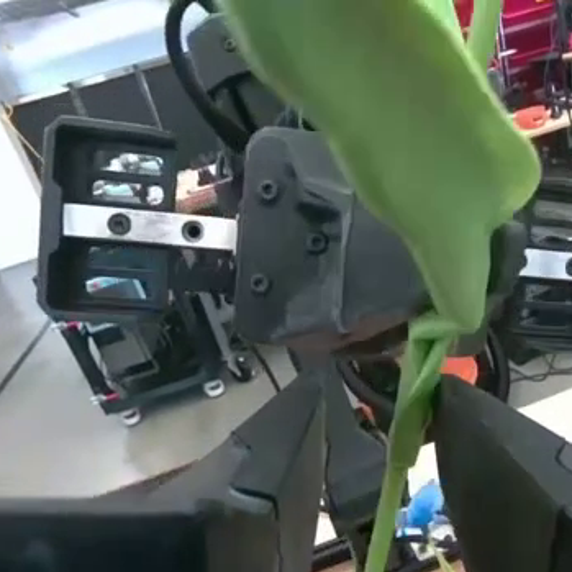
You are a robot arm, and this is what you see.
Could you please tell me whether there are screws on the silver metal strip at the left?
Yes, there are.
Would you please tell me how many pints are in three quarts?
Six pints
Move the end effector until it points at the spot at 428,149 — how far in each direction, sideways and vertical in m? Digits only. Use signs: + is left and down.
(-0.002, -0.050)
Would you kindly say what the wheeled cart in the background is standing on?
The wheeled cart is standing on the grey floor.
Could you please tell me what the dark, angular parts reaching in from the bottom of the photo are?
Gripper fingers
